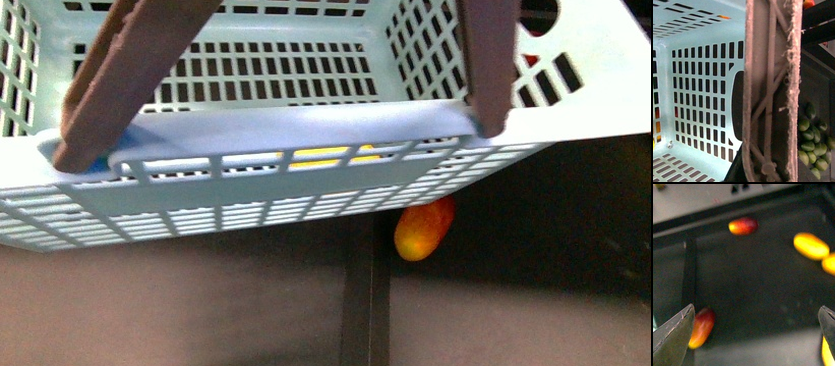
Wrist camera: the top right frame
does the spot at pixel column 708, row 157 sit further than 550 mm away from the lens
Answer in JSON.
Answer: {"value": false}
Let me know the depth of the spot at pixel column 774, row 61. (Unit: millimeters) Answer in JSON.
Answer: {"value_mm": 74}
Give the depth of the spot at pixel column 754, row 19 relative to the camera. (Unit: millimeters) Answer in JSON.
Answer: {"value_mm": 73}
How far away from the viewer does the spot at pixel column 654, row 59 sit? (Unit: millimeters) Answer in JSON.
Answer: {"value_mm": 339}
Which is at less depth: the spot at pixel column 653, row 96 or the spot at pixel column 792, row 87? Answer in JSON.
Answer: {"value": "spot at pixel column 792, row 87"}
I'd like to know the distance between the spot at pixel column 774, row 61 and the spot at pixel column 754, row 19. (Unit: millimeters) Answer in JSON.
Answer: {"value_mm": 18}
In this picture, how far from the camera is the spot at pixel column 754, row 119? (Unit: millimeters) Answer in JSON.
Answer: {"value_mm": 75}
